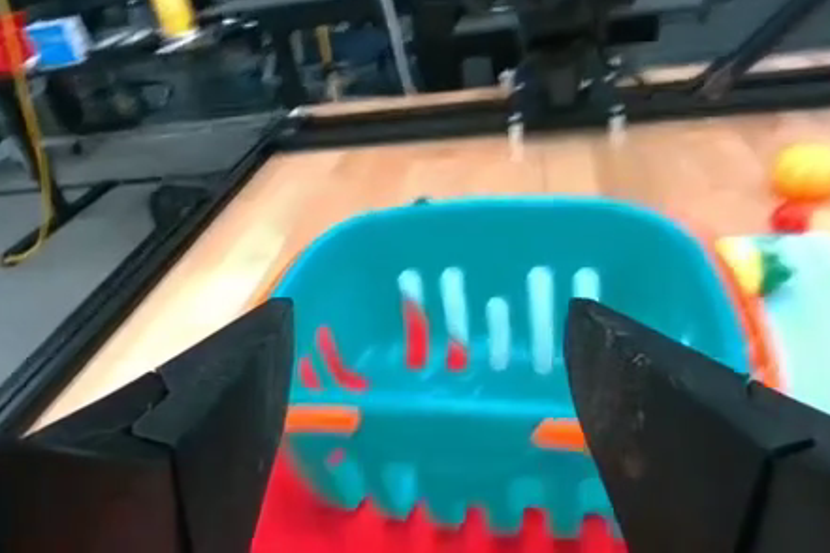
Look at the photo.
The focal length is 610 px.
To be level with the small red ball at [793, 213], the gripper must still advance 12 in.
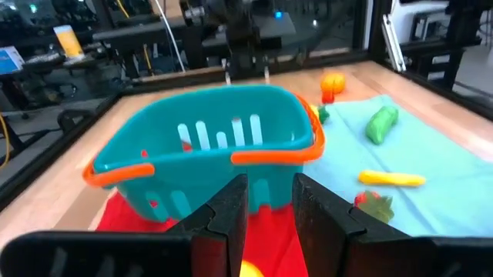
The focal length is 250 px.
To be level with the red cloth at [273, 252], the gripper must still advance 3 in.
